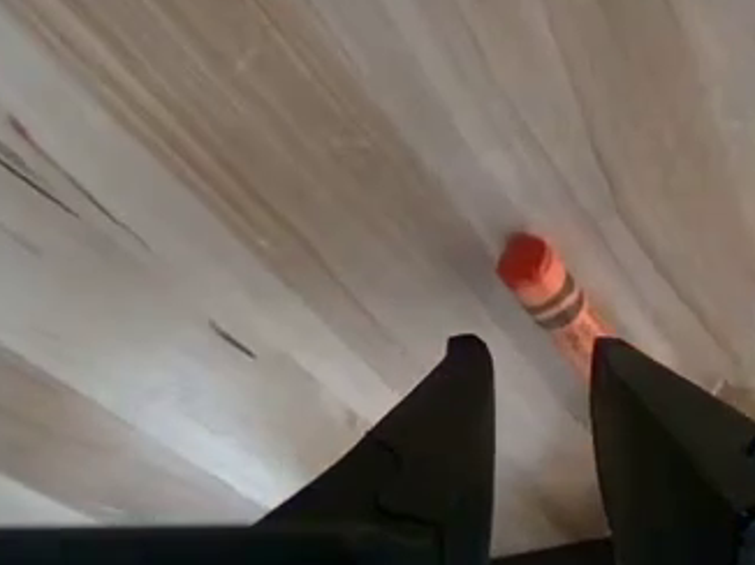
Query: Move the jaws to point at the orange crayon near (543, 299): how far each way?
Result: left 2 mm, up 8 mm
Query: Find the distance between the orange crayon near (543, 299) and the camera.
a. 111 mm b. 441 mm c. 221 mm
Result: a
